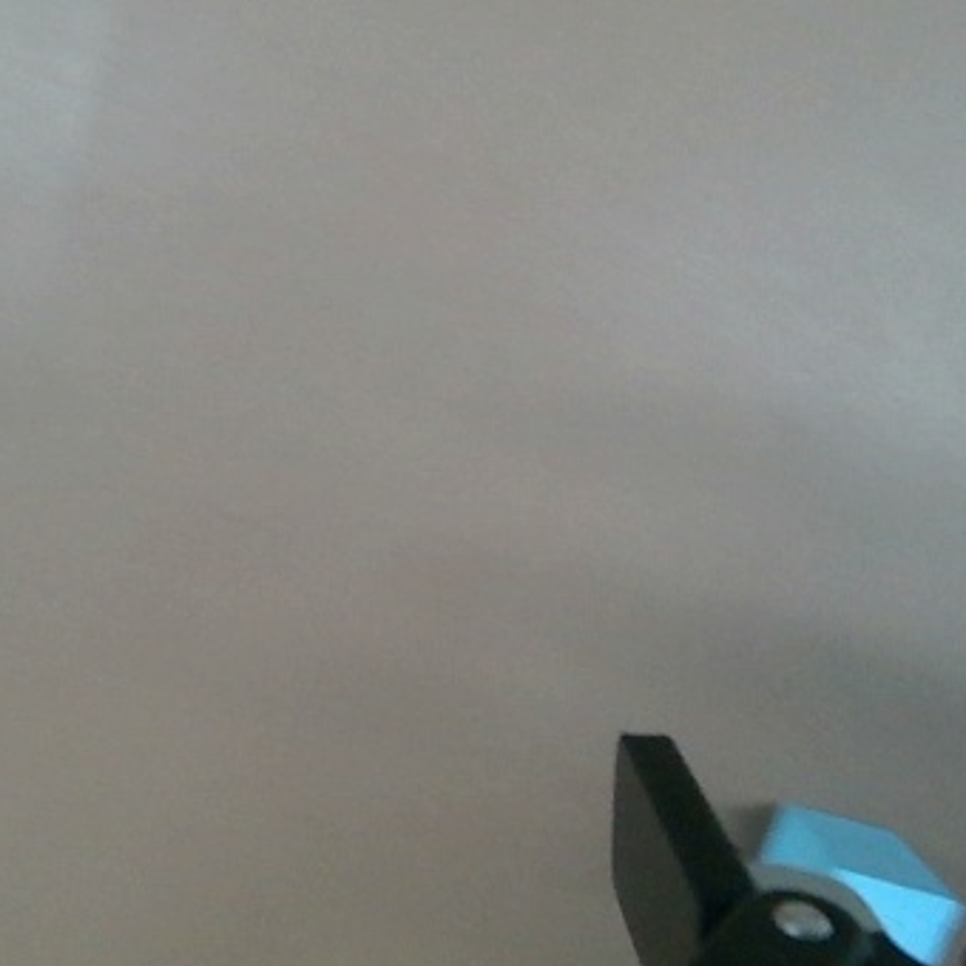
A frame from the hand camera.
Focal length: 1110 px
The distance from the gripper fingertips to the blue block at pixel x=842, y=865 is what?
A) 43.8 cm
B) 131.9 cm
C) 63.3 cm
D) 91.3 cm
A)
